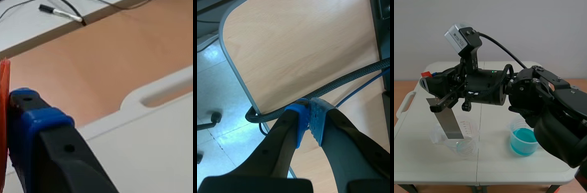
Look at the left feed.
Tell me if pixel (104,2) is nearer to the camera than 380 millimeters.
nope
whats closer to the camera pixel (5,107) or pixel (133,55)
pixel (5,107)
Which one is more distant from the lens: pixel (136,80) or the thin orange handle located at (3,123)?
pixel (136,80)
Tell me how much more distant pixel (25,13) is than pixel (159,143).
577 millimeters
What's the distance between the thin orange handle located at (3,123) and pixel (5,107)?
5 millimeters
Under 1500 millimeters from the camera, pixel (120,54)?
yep
